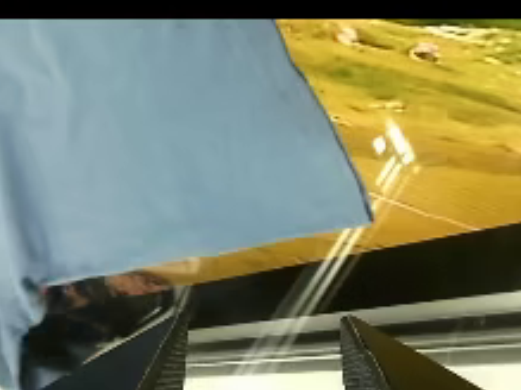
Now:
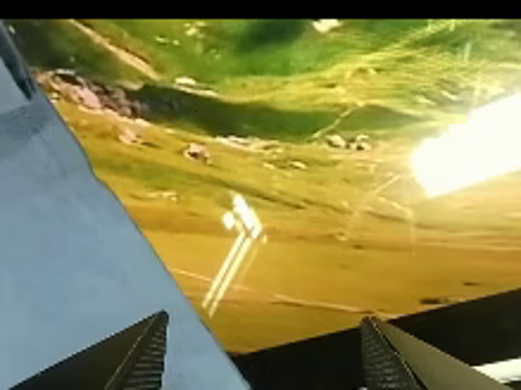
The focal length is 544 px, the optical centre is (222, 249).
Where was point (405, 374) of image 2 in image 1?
on the gripper
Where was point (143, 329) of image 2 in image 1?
on the gripper
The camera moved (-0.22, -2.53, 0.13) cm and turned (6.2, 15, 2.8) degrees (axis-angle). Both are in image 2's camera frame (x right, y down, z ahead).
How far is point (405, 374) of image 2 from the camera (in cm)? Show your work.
Same point in image 1: it moves with the camera, so can't triangulate
Depth by eye ≈ 13.3 cm
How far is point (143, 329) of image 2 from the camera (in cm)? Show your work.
Same point in image 1: it moves with the camera, so can't triangulate
Depth by eye ≈ 14.9 cm
